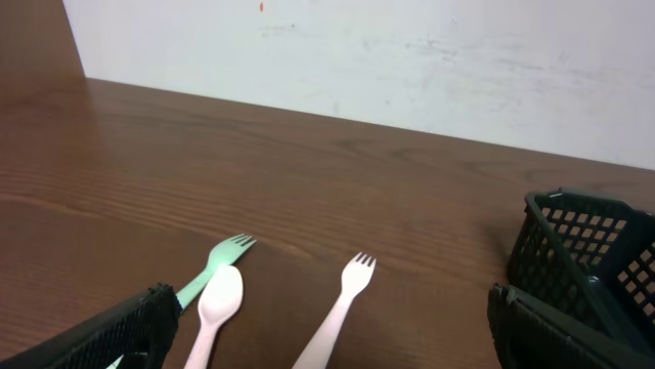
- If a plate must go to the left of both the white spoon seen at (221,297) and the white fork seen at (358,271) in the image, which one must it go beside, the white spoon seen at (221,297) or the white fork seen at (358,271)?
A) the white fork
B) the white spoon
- B
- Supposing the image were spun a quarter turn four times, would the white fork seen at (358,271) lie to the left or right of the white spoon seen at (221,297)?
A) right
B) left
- A
